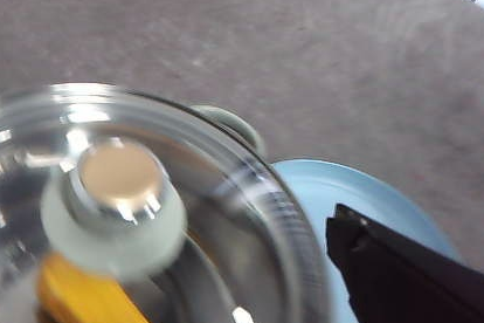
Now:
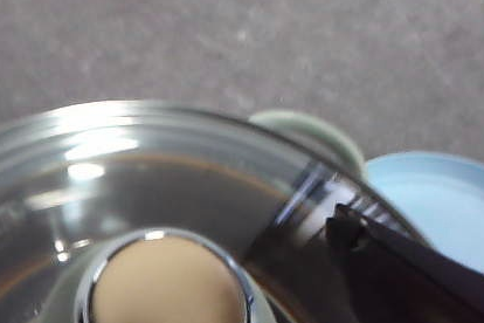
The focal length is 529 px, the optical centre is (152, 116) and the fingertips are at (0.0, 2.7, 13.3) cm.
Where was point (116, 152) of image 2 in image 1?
[93, 122]
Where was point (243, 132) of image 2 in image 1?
[186, 117]
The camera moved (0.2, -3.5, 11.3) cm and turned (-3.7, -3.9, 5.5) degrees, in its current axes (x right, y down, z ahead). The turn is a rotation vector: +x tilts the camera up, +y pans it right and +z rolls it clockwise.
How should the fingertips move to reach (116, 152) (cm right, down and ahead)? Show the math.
Same point in image 1: (93, 122)
Lens distortion: small
Corrected for the turn = (93, 122) rotated by (3.7, 3.9, -5.5) degrees = (128, 92)
Parallax in y = 92 - 152 = -60 px
Pixels from centre = 92 - 116 = -24 px
Depth = (focal length · move down - pixels from centre · move ahead) / parallax = (529 · (-3.5) - (-24) · 11.3) / (-60) = (-1851.5 - (-271.2)) / (-60) = -1580.3 / (-60) = 26.3 cm
Right of the camera = (x - centre x) · depth / focal length = (116 - 152) · 26.3 / 529 = -1.8 cm
Down from the camera = (y - centre y) · depth / focal length = (152 - 116) · 26.3 / 529 = 1.8 cm
From the fingertips = (right, down, depth) - fingertips = (-1.8, 1.8, 26.3) - (0.0, 2.7, 13.3) = (-1.8, -0.9, 13.0) cm
Is that point where the fingertips would close? no
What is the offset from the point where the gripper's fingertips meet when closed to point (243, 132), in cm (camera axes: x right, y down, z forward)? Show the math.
Same point in image 1: (186, 117)
Lens distortion: small
Corrected for the turn = (186, 117) rotated by (3.7, 3.9, -5.5) degrees = (221, 78)
Parallax in y = 78 - 132 = -54 px
Pixels from centre = 78 - 116 = -38 px
Depth = (focal length · move down - pixels from centre · move ahead) / parallax = (529 · (-3.5) - (-38) · 11.3) / (-54) = (-1851.5 - (-429.4)) / (-54) = -1422.1 / (-54) = 26.3 cm
Right of the camera = (x - centre x) · depth / focal length = (243 - 152) · 26.3 / 529 = 4.5 cm
Down from the camera = (y - centre y) · depth / focal length = (132 - 116) · 26.3 / 529 = 0.8 cm
From the fingertips = (right, down, depth) - fingertips = (4.5, 0.8, 26.3) - (0.0, 2.7, 13.3) = (4.5, -1.9, 13.0) cm
Is that point where the fingertips would close? no
